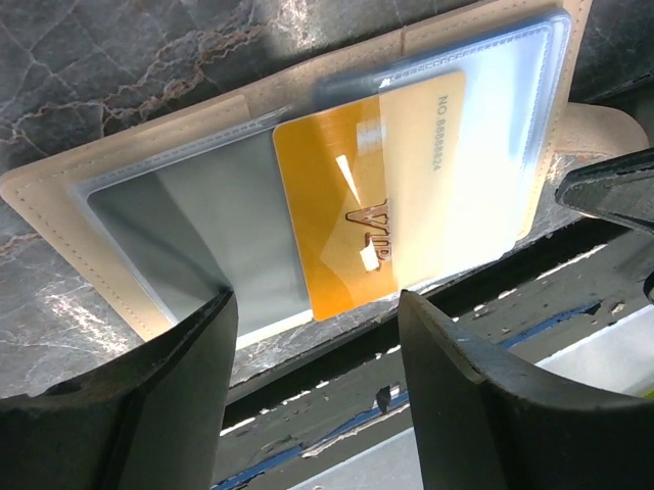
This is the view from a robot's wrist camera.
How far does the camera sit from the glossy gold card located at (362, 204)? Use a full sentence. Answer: The photo places the glossy gold card located at (362, 204) at a depth of 137mm.
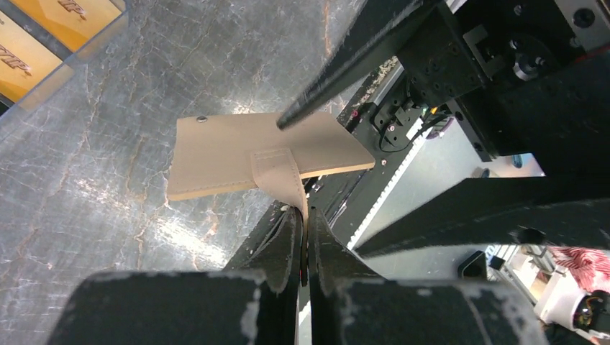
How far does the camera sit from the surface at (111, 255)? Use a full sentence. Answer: The photo places the surface at (111, 255) at a depth of 338mm.
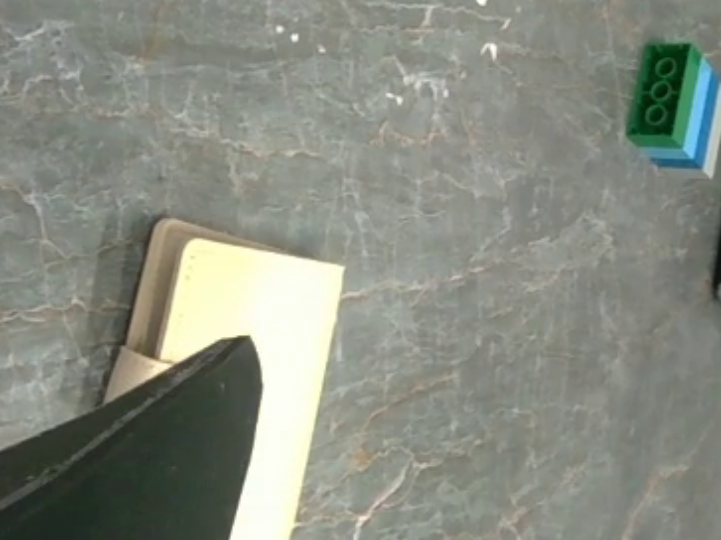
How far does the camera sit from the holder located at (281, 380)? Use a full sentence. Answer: The photo places the holder located at (281, 380) at a depth of 311mm.
